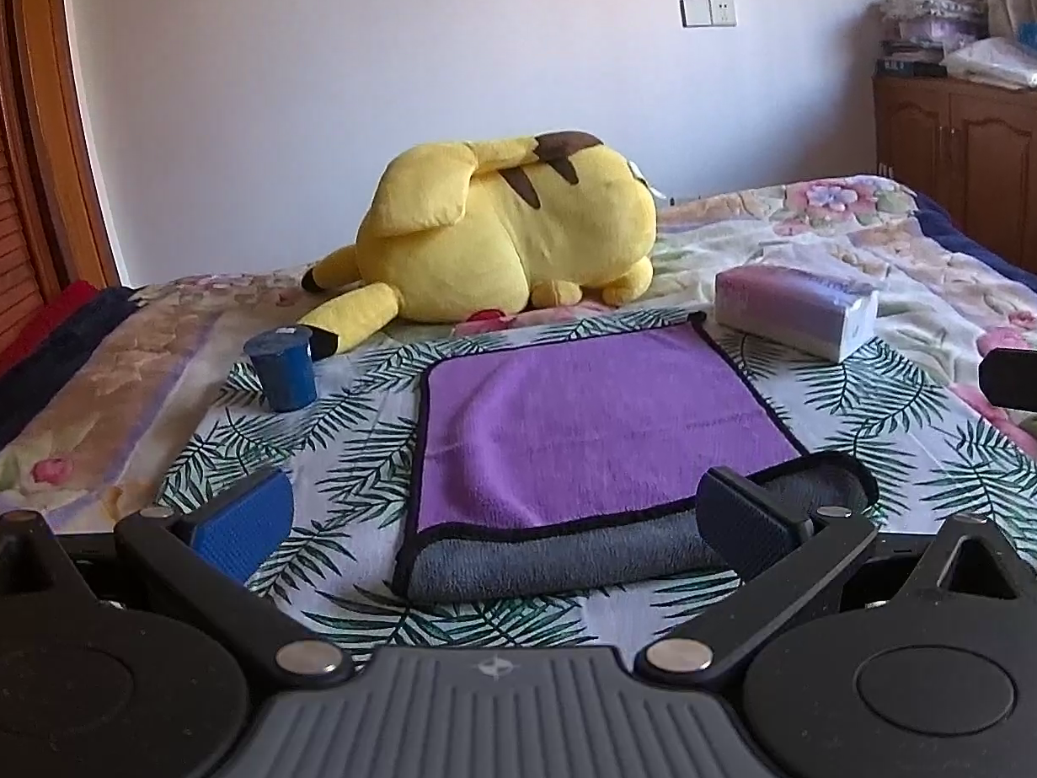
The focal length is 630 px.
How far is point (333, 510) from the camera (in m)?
0.416
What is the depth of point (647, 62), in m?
1.611
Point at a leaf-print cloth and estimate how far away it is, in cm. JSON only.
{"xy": [342, 427], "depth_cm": 52.6}
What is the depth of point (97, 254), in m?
1.598
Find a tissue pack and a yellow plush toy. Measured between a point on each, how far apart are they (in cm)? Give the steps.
Tissue pack: at (797, 311), depth ~ 53.6 cm
Yellow plush toy: at (510, 233), depth ~ 75.0 cm
Gap in the image plane ~ 28.0 cm
Depth gap = 75.0 - 53.6 = 21.4 cm
Total distance = sqrt(gap in the image plane**2 + depth gap**2) = sqrt(28.0**2 + 21.4**2) = 35.2 cm
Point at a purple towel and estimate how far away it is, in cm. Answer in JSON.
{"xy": [590, 419], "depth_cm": 48.5}
